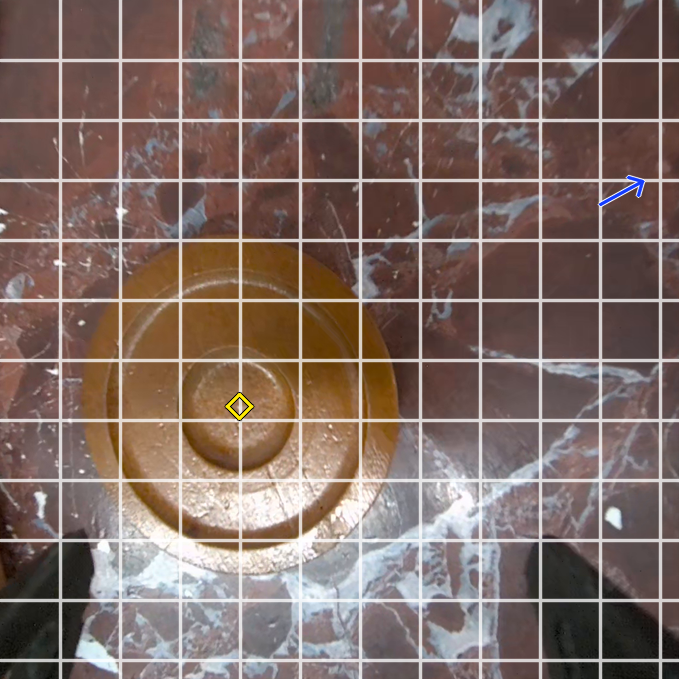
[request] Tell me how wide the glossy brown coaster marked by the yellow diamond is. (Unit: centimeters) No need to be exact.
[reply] 11 centimeters.
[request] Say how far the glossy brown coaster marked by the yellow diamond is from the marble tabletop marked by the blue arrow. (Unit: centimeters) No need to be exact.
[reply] 15 centimeters.
